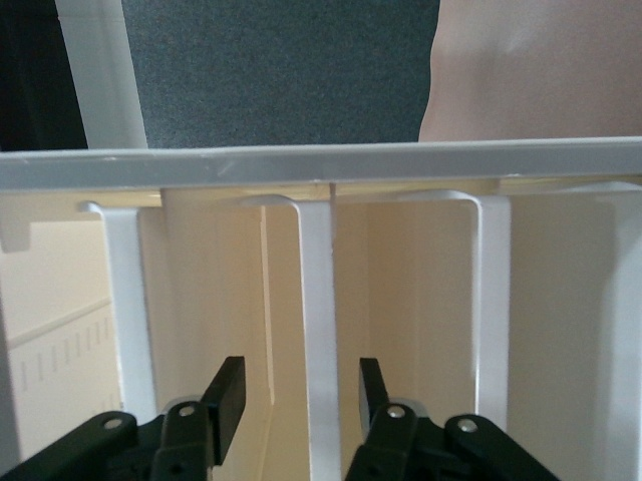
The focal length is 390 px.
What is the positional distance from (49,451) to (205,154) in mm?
93

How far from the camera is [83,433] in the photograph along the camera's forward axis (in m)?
0.102

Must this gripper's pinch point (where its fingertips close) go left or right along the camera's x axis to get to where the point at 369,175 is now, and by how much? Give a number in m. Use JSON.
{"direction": "right", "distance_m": 0.026}

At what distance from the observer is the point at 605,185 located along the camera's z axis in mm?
151

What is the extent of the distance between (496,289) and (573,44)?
0.602 ft

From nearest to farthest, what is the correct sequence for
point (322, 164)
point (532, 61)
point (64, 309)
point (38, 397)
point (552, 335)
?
point (322, 164), point (38, 397), point (64, 309), point (552, 335), point (532, 61)

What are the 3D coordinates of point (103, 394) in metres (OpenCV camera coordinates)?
(-0.135, 0.092, 0.236)

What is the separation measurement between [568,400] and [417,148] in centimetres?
17.0

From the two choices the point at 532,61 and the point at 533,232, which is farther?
the point at 532,61

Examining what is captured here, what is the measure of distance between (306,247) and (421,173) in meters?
0.048

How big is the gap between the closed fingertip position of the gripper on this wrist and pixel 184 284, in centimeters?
6.8

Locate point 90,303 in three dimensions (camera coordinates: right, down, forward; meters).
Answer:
(-0.132, 0.033, 0.219)

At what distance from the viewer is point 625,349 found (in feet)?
0.549

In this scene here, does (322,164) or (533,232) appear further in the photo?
(533,232)

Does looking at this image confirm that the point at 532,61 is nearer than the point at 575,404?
No

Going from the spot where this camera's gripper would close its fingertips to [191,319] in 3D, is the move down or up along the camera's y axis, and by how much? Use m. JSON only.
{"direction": "up", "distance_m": 0.029}

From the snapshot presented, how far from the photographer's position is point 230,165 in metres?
0.131

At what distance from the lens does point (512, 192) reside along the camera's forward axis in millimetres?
151

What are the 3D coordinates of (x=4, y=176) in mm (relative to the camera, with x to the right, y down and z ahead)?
(-106, -23, 128)

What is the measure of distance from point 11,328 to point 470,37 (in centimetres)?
42.4

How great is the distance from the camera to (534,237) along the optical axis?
224 mm

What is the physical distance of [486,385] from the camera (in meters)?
0.151

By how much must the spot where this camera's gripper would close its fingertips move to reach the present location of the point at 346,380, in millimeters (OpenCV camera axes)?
(22, 8, 37)

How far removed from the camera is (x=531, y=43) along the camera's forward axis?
0.276 meters

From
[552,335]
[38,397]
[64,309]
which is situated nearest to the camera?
[38,397]

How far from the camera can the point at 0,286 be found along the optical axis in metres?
0.152

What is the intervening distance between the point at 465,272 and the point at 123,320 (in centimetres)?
13.5
